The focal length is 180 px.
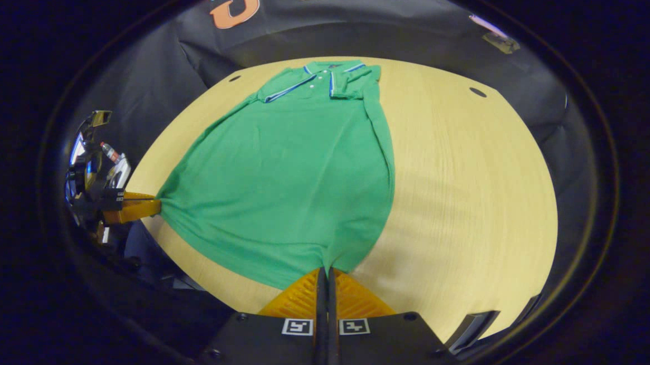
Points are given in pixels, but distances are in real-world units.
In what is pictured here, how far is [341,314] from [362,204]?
0.13m

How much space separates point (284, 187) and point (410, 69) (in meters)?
0.50

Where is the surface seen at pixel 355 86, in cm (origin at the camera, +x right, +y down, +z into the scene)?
(6.1, -22.4, 31.1)

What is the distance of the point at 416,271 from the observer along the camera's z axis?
13.6 cm

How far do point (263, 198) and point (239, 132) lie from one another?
0.17 metres

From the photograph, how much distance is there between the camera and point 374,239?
0.522ft

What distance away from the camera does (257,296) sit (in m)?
0.14

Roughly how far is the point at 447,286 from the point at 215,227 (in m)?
0.28

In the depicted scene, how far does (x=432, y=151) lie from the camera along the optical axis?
0.678 ft

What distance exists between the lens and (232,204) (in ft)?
0.68

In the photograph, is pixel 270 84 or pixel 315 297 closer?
pixel 315 297

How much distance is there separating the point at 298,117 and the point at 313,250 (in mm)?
232

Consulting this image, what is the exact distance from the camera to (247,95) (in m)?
0.39

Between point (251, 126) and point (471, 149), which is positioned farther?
point (251, 126)

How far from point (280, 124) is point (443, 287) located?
1.100 feet

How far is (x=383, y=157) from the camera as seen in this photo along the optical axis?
21.0 centimetres

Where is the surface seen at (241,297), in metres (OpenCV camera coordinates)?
(-0.093, 0.142, 0.142)

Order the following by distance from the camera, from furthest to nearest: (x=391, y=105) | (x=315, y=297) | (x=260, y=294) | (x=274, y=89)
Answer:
(x=274, y=89) → (x=391, y=105) → (x=260, y=294) → (x=315, y=297)

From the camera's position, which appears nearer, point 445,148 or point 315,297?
point 315,297

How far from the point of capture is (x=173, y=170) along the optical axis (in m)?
0.26

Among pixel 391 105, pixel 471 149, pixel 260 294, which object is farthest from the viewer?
pixel 391 105

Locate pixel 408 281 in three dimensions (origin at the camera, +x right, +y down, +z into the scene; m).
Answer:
(0.081, 0.105, 0.132)

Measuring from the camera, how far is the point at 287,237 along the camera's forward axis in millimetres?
173
